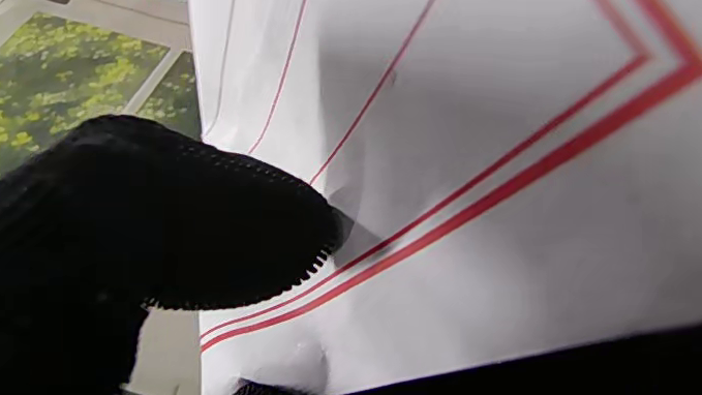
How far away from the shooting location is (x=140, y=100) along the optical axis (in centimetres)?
56.6

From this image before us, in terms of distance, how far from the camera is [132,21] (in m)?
0.63

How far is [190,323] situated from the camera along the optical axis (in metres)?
0.45

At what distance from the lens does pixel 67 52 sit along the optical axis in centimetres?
60.9

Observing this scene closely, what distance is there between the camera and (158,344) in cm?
44.1

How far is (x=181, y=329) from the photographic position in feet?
1.47

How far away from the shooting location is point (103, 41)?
2.016 ft

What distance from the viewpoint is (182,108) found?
0.56 metres

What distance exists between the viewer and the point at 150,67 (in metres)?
0.59
